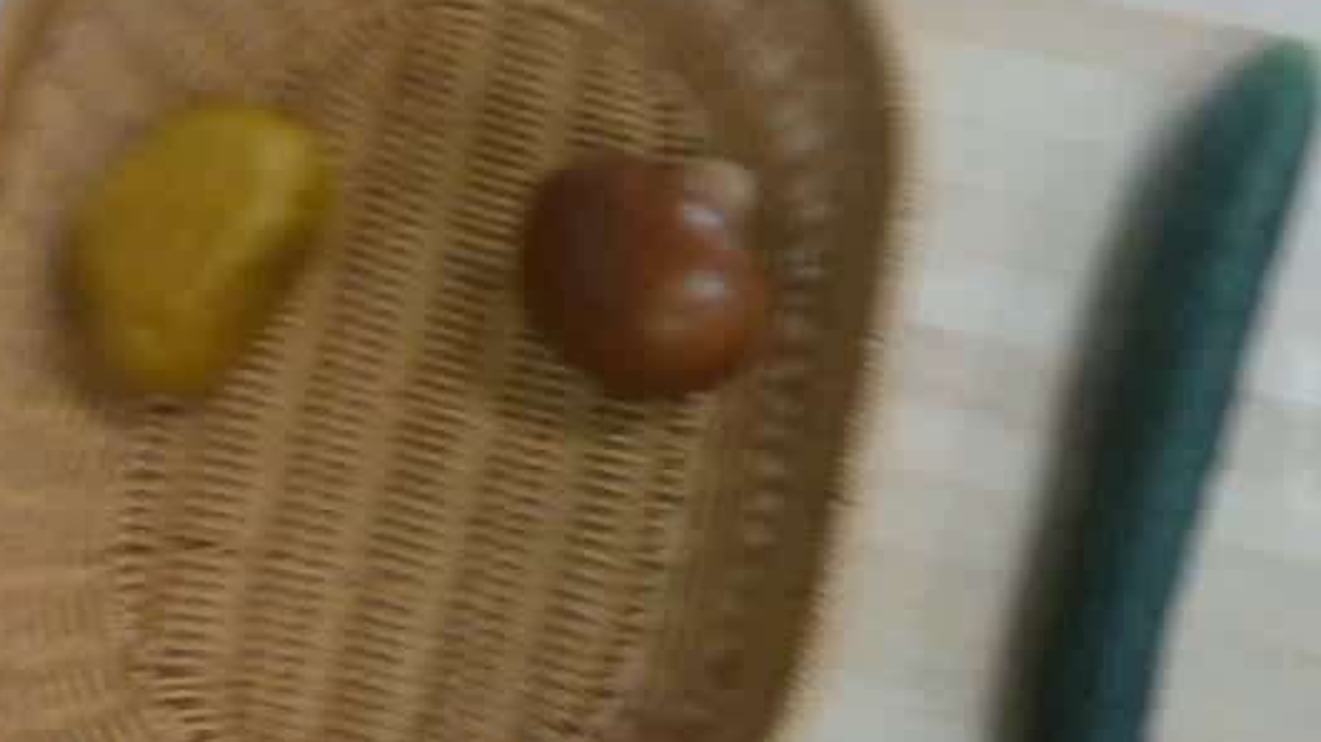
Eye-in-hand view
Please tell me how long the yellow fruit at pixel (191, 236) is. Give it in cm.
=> 8.7
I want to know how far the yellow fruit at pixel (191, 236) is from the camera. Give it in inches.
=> 16.7
